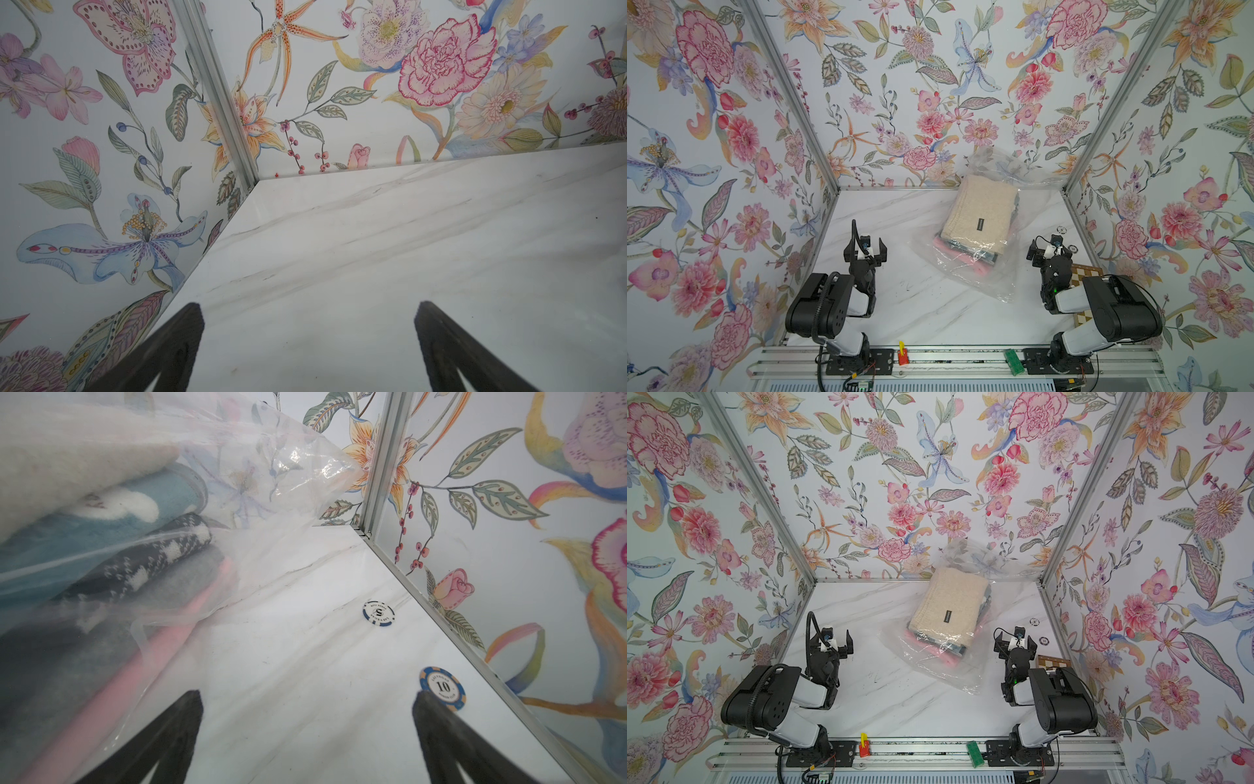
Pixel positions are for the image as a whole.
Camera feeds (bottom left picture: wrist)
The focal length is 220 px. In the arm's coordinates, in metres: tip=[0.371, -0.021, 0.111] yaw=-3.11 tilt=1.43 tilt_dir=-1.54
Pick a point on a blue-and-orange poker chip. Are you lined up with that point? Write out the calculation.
Blue-and-orange poker chip: pixel (442, 687)
Where the gripper would land if it went straight down: (298, 781)
Gap right in the picture ≈ 0.136 m
Gap up in the picture ≈ 0.072 m
Picture right, in the arm's axes = (cos(yaw), sin(yaw)) = (cos(-3.11), sin(-3.11)) = (-1.000, -0.032)
Picture up, in the arm's axes = (-sin(yaw), cos(yaw)) = (0.032, -1.000)
Move = gap right × picture right + gap up × picture up = 0.136 × (-1.000, -0.032) + 0.072 × (0.032, -1.000) = (-0.134, -0.076) m
Target = tip + move = (0.371, -0.021) + (-0.134, -0.076) = (0.237, -0.097) m
Length of the move = √((-0.134)² + (-0.076)²) = 0.154 m
Lined up (within 0.02 m)? 0.154 ≥ 0.02, so no
